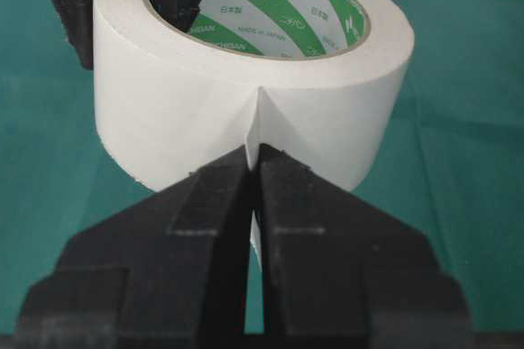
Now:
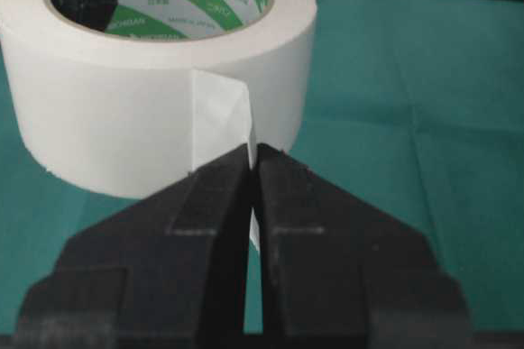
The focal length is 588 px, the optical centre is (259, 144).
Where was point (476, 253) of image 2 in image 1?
[480, 247]
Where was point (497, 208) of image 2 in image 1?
[501, 202]
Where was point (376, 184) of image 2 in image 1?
[381, 177]
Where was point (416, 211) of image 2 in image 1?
[421, 204]
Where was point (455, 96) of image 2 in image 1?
[459, 90]
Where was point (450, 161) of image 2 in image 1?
[455, 155]
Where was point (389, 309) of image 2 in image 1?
on the gripper
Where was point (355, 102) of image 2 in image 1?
hidden
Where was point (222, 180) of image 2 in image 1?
on the gripper
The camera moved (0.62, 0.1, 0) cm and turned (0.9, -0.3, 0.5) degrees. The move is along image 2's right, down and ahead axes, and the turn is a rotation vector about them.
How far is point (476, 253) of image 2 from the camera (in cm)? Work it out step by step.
Same point in image 1: (480, 247)
Lens distortion: small
Without the rotation = (480, 247) rotated by (-0.9, 0.3, -0.5) degrees = (485, 255)
Shift in x = 485 − 476 = 9 px, too small to triangulate
Estimated depth ≈ 38.6 cm
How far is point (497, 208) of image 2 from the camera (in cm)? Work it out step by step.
Same point in image 1: (501, 202)
Lens distortion: small
Without the rotation = (501, 202) rotated by (-0.9, 0.3, -0.5) degrees = (506, 209)
Shift in x = 506 − 497 = 9 px, too small to triangulate
Estimated depth ≈ 41.9 cm
